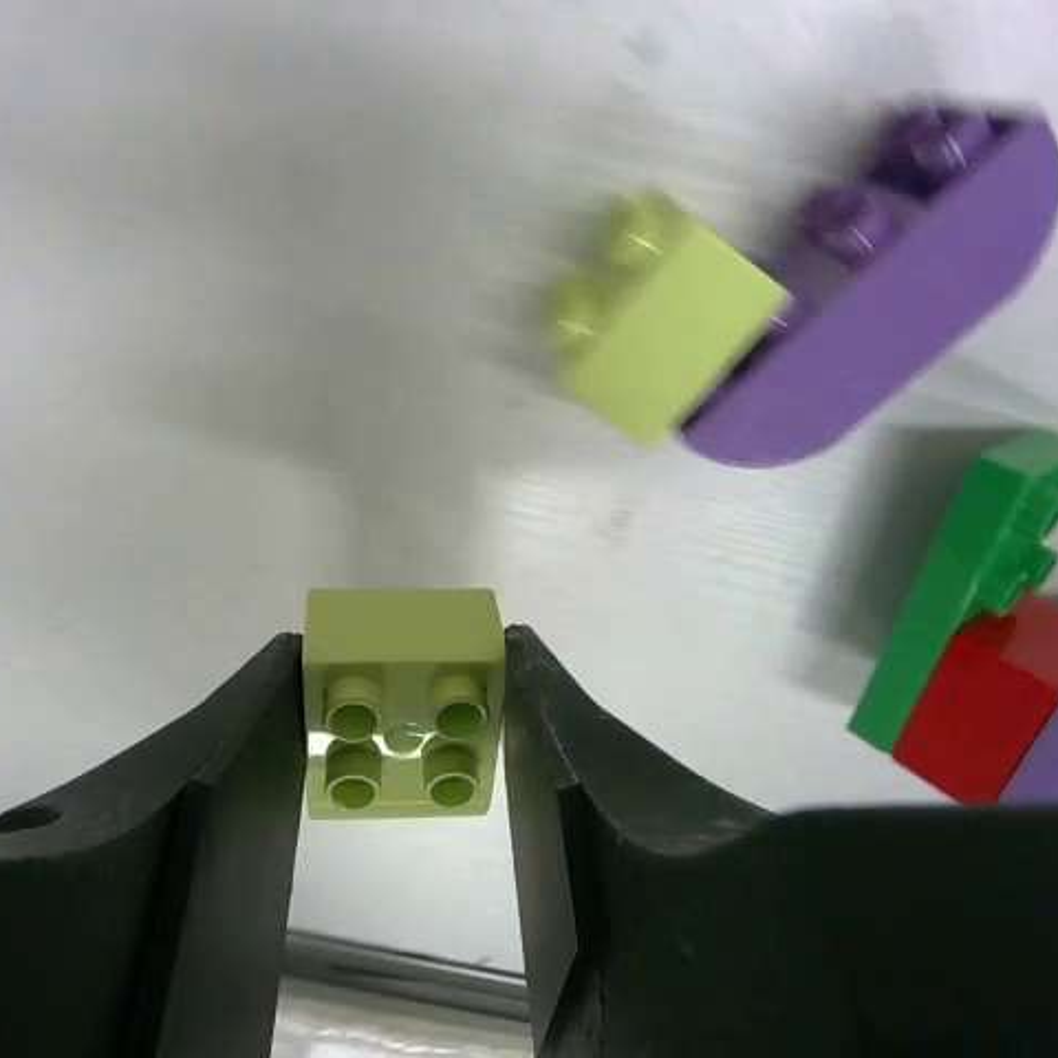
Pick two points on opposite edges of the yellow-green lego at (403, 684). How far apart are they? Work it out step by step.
Physical size ≈ 3.7 cm
Edges: (403, 589), (403, 816)
Apparent size = 816 - 589 = 227 px
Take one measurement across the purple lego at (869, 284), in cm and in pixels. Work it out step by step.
Physical size ≈ 3.2 cm
Edges: (801, 216), (939, 355)
Apparent size = √((939 - 801)² + (355 - 216)²) = 196 px
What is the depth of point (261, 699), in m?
0.108
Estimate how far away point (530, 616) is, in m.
0.196
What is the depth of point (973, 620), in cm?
16.3
